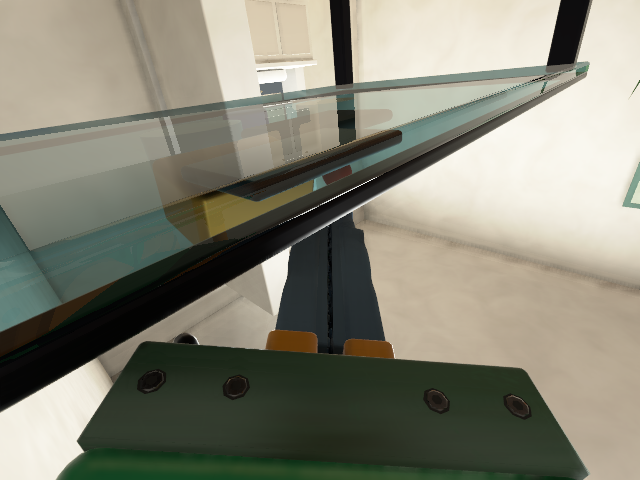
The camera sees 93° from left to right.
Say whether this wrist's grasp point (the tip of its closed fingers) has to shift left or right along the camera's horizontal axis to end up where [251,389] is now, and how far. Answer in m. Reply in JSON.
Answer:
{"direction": "left", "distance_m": 0.017}

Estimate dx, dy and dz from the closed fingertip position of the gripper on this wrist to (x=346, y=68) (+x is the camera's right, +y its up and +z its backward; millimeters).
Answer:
(53, 356, -491)

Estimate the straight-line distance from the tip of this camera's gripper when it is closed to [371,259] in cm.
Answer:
315.9

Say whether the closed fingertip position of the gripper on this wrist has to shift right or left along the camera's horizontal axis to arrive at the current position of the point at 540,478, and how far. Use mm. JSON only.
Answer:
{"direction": "right", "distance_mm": 30}

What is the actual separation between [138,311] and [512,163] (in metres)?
3.255

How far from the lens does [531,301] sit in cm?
246.8

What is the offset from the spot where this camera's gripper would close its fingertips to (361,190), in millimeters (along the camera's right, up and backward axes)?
(9, -2, 68)

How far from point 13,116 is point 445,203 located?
3423 millimetres

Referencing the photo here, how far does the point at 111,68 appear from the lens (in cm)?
178.3

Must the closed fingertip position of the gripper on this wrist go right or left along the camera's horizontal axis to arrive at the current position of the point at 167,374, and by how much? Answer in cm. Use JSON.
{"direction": "left", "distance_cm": 3.3}

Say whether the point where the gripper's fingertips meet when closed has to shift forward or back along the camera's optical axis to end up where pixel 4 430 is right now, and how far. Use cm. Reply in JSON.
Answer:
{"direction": "forward", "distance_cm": 10.4}

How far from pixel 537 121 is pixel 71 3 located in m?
3.218

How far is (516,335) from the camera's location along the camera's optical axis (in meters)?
2.184

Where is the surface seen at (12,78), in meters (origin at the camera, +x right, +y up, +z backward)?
(-1.538, 0.808, -1.511)

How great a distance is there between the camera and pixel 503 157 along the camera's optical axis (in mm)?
2734

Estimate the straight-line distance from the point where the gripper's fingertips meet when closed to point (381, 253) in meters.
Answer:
3.264

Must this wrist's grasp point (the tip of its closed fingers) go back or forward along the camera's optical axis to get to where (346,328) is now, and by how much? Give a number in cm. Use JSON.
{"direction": "back", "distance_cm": 8.5}

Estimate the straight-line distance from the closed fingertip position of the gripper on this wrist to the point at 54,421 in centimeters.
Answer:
52.6

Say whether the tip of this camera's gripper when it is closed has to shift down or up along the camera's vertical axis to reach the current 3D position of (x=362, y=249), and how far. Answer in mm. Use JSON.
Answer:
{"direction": "down", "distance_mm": 22}

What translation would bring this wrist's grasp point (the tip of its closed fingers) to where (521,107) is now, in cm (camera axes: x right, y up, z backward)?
(14.2, 7.8, -5.3)
